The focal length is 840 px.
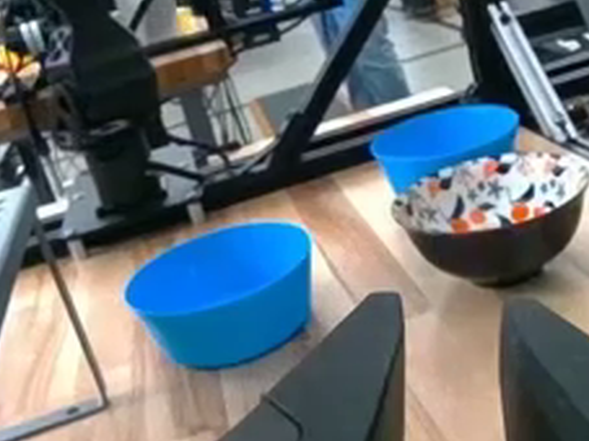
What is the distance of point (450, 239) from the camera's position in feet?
1.71

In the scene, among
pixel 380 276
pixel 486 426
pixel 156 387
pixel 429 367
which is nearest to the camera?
pixel 486 426

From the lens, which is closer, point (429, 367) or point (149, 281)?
point (429, 367)

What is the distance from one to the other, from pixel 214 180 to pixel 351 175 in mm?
140

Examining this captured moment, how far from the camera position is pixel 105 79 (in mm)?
722

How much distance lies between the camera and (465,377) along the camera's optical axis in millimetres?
465

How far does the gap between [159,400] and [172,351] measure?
3.4 cm

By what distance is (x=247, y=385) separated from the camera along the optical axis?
520 mm

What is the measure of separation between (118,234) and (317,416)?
0.79m

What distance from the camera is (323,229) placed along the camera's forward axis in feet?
2.41

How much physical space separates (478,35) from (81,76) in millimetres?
390

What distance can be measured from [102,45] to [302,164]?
0.26m

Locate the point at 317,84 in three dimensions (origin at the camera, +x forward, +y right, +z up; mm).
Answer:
(864, 26, 141)

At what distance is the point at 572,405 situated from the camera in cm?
7.6

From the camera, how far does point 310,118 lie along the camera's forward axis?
2.861ft

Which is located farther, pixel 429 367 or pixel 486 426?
pixel 429 367

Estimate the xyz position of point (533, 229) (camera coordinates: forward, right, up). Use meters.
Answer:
(0.514, 0.150, -0.006)

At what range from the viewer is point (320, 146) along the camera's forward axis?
91.1 centimetres

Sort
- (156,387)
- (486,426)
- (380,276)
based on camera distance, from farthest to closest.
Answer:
(380,276) → (156,387) → (486,426)

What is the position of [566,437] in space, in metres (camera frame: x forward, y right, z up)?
(0.078, 0.026, -0.021)

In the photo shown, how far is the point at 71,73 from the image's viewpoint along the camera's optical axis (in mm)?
710

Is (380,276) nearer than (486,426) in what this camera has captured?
No

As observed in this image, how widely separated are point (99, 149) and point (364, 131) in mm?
292
